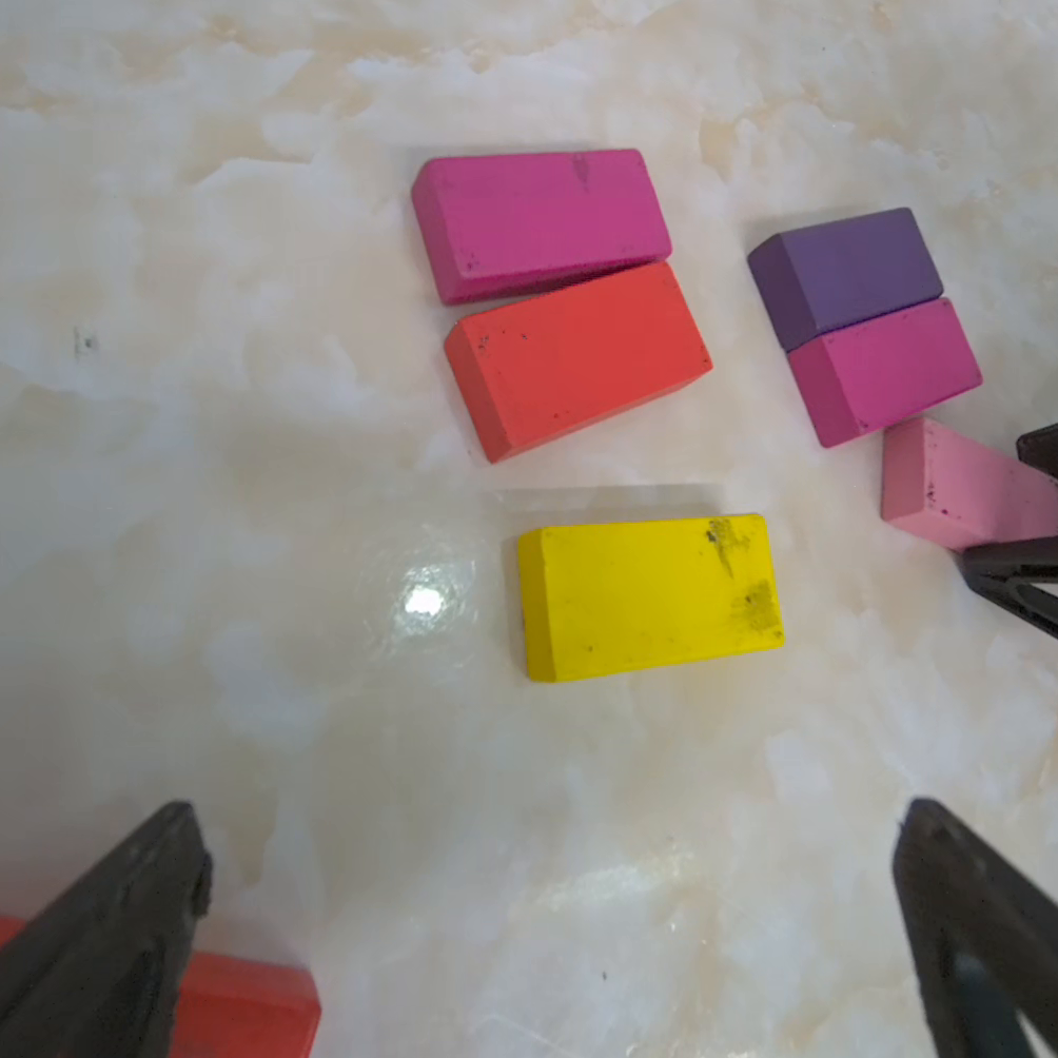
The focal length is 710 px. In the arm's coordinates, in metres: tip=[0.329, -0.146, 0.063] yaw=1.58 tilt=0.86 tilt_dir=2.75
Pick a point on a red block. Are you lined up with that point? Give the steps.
Red block: at (253, 1017)
Where the gripper would land if it went straight down: (446, 792)
Gap right in the picture: about -0.033 m
Gap up in the picture: about -0.027 m
Picture right, in the arm's axes = (cos(yaw), sin(yaw)) = (cos(1.58), sin(1.58)) = (-0.009, 1.000)
Picture up, in the arm's axes = (-sin(yaw), cos(yaw)) = (-1.000, -0.009)
Move = gap right * picture right + gap up * picture up = -0.033 * (-0.009, 1.000) + (-0.027) * (-1.000, -0.009) = (0.027, -0.033) m
New position = tip + move = (0.329, -0.146) + (0.027, -0.033) = (0.356, -0.179) m
Length of the move = sqrt(0.027^2 + (-0.033)^2) = 0.043 m
Lined up (within 0.02 m)? 0.043 >= 0.02, so no
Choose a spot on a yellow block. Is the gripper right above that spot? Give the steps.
Yellow block: at (649, 595)
Where the gripper would land if it went straight down: (446, 792)
Gap right in the picture: about 0.039 m
Gap up in the picture: about 0.037 m
Picture right, in the arm's axes = (cos(yaw), sin(yaw)) = (cos(1.58), sin(1.58)) = (-0.009, 1.000)
Picture up, in the arm's axes = (-sin(yaw), cos(yaw)) = (-1.000, -0.009)
Move = gap right * picture right + gap up * picture up = 0.039 * (-0.009, 1.000) + 0.037 * (-1.000, -0.009) = (-0.037, 0.039) m
New position = tip + move = (0.329, -0.146) + (-0.037, 0.039) = (0.292, -0.107) m
Length of the move = sqrt((-0.037)^2 + 0.039^2) = 0.054 m
Lined up (within 0.02 m)? 0.054 >= 0.02, so no
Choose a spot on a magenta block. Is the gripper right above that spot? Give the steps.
Magenta block: at (539, 220)
Where the gripper would land if it went straight down: (446, 792)
Gap right in the picture: about 0.013 m
Gap up in the picture: about 0.117 m
Picture right, in the arm's axes = (cos(yaw), sin(yaw)) = (cos(1.58), sin(1.58)) = (-0.009, 1.000)
Picture up, in the arm's axes = (-sin(yaw), cos(yaw)) = (-1.000, -0.009)
Move = gap right * picture right + gap up * picture up = 0.013 * (-0.009, 1.000) + 0.117 * (-1.000, -0.009) = (-0.117, 0.012) m
New position = tip + move = (0.329, -0.146) + (-0.117, 0.012) = (0.212, -0.134) m
Length of the move = sqrt((-0.117)^2 + 0.012^2) = 0.118 m
Lined up (within 0.02 m)? 0.118 >= 0.02, so no
